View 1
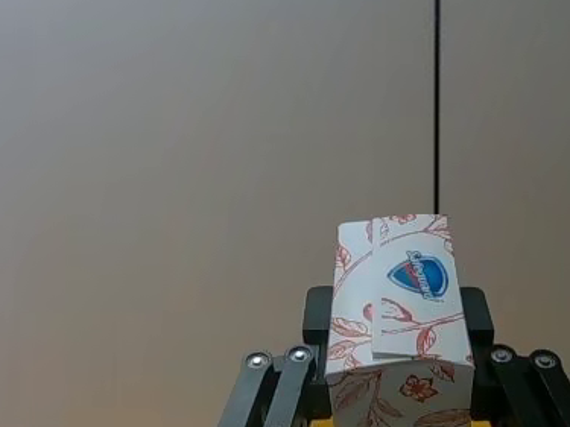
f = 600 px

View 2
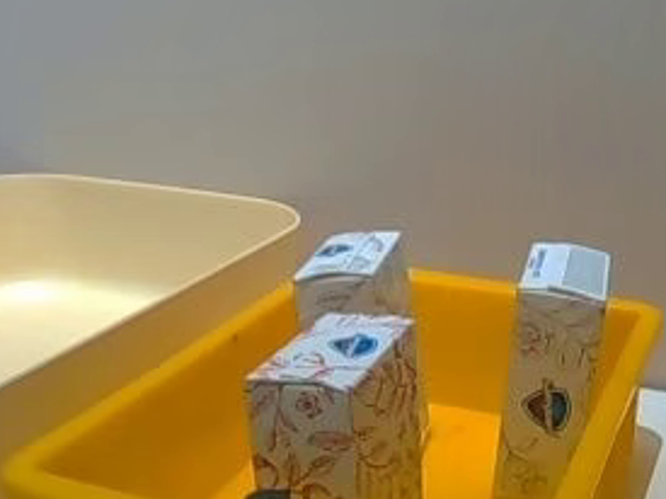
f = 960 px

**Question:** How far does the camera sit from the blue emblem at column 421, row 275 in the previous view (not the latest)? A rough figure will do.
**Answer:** 157 mm.

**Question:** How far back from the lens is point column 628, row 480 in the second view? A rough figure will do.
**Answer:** 422 mm.

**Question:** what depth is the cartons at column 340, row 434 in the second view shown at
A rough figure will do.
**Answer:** 289 mm.

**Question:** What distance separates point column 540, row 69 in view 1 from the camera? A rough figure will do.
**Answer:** 383 mm.

